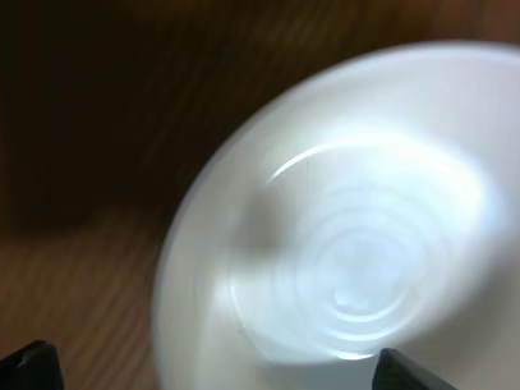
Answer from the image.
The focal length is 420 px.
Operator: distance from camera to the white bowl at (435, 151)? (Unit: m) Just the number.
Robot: 0.129
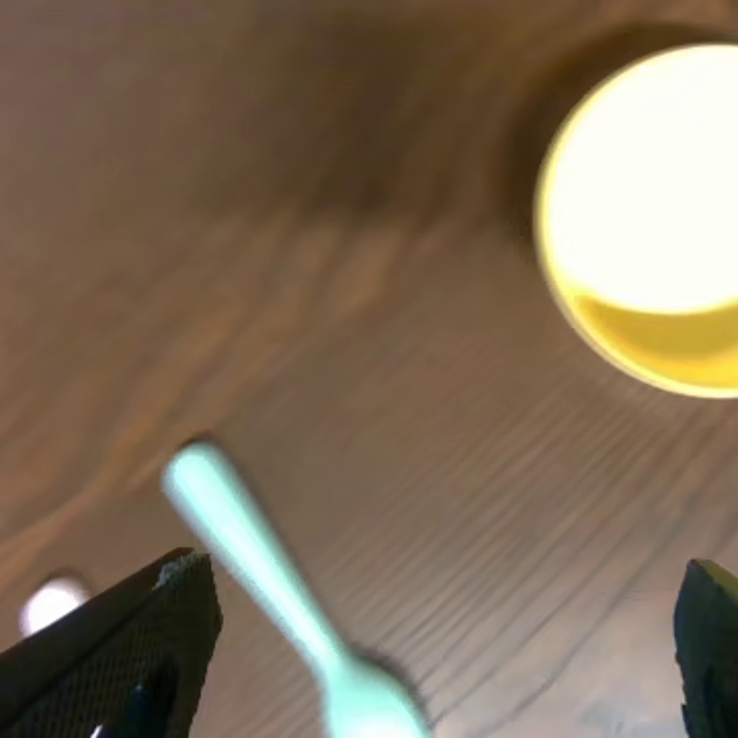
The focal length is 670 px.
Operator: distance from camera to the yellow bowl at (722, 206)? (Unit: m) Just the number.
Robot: 0.266
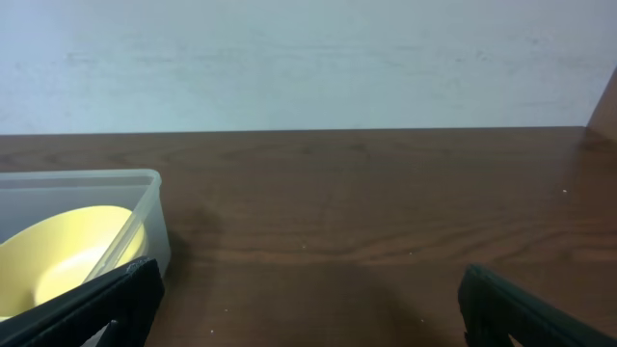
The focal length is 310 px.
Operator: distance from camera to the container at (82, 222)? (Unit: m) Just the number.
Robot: 0.294
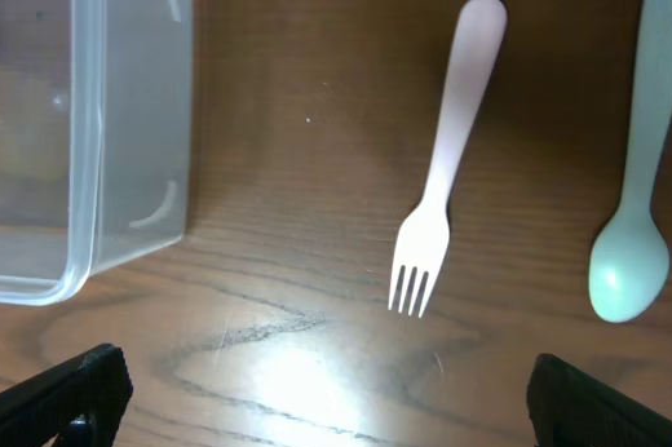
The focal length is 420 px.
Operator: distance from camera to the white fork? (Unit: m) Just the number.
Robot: 0.219
